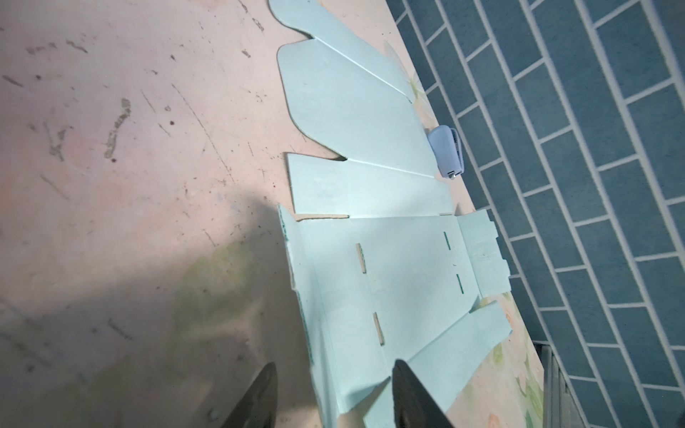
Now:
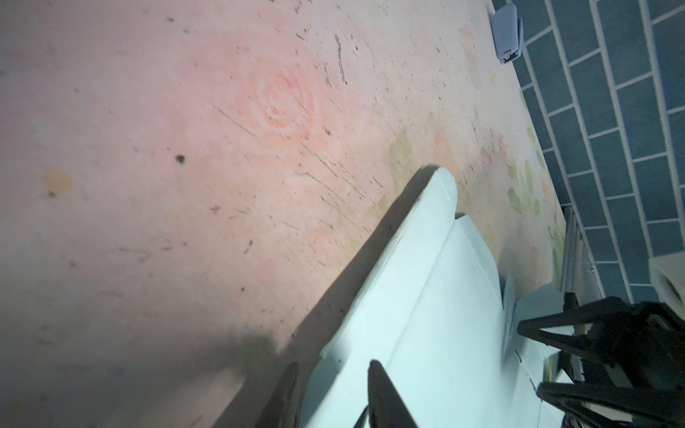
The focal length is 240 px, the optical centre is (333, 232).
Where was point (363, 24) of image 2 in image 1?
[204, 100]
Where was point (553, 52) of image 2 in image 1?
[507, 181]
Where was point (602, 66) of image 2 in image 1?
[556, 201]
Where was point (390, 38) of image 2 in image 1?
[257, 125]
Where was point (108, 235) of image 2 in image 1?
out of view
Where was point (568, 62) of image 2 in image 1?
[522, 192]
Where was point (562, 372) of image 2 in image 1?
out of view
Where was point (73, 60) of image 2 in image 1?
out of view
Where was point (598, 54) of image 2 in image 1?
[550, 189]
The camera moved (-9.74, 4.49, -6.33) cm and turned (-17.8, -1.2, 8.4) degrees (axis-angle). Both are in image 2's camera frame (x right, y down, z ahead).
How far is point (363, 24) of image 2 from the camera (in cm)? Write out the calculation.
In image 1: (204, 100)
Lens distortion: small, but non-square pixels can throw off triangulation
Estimated depth ≈ 16.6 cm
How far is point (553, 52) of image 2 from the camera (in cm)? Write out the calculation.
In image 1: (507, 181)
Lens distortion: small, but non-square pixels can throw off triangulation
Estimated depth ≈ 40.6 cm
